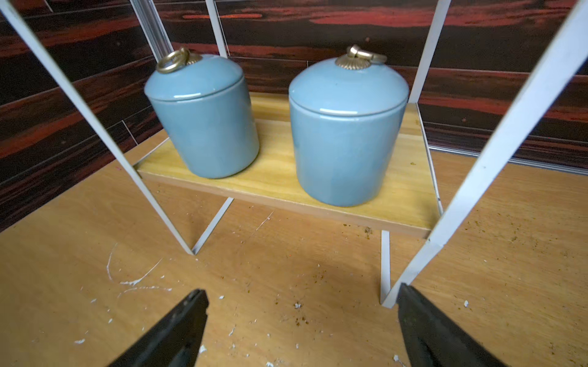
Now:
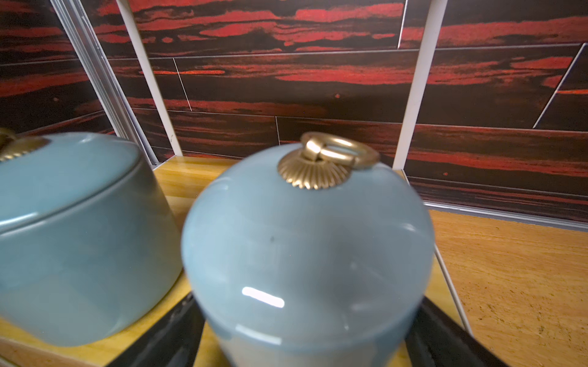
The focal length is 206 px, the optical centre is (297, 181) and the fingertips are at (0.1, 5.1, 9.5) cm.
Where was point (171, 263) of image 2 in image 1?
[252, 147]
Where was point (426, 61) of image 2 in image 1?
[446, 1]
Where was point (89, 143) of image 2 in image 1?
[220, 60]
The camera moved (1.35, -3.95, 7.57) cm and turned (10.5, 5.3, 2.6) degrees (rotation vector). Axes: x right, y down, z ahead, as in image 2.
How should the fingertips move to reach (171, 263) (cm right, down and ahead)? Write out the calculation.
In image 1: (252, 147)
Lens distortion: small, but non-square pixels can throw off triangulation
Depth by eye ~ 12.2 cm
Right of the camera ~ -7.5 cm
Down from the camera ~ 4.6 cm
From the fingertips = (right, down, depth) - fingertips = (-7.5, 4.6, 12.2) - (0.1, 5.1, 9.5) = (-7.6, -0.5, 2.7) cm
Would the fingertips close on that exact spot? no
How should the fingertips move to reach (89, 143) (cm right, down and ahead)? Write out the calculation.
In image 1: (220, 60)
Lens distortion: small
Corrected for the turn = (220, 60) rotated by (-10.5, -5.3, -2.6) degrees = (201, 107)
Disparity in x = 201 - 89 = 112 px
Pixels from centre = 201 - 297 = -96 px
Depth = (focal length * move right - pixels from centre * move ahead) / disparity = (206 * 1.35 - (-96) * 7.57) / 112 = (278.1 - (-726.72)) / 112 = 1004.82 / 112 = 9.0 cm
Right of the camera = (x - centre x) * depth / focal length = (89 - 297) * 9.0 / 206 = -9.1 cm
Down from the camera = (y - centre y) * depth / focal length = (143 - 181) * 9.0 / 206 = -1.7 cm
From the fingertips = (right, down, depth) - fingertips = (-9.1, -1.7, 9.0) - (0.1, 5.1, 9.5) = (-9.2, -6.8, -0.5) cm
Would the fingertips close on that exact spot? no
